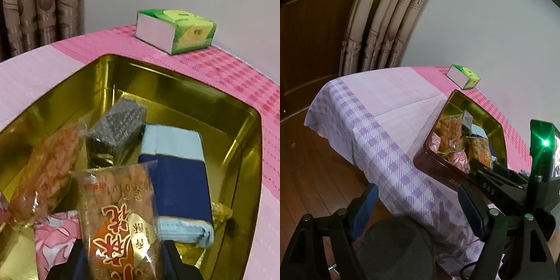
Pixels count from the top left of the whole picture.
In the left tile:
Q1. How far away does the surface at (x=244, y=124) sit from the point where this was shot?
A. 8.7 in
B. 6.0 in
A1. A. 8.7 in

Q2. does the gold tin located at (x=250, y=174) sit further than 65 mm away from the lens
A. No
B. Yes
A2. B. Yes

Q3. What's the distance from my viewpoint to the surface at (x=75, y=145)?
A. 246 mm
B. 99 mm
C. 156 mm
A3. C. 156 mm

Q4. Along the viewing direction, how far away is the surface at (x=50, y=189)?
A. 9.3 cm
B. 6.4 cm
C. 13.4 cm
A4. C. 13.4 cm

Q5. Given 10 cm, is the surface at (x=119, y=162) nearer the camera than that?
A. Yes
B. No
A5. B. No

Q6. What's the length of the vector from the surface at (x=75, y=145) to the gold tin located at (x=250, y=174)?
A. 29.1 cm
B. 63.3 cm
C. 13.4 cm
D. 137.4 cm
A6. C. 13.4 cm

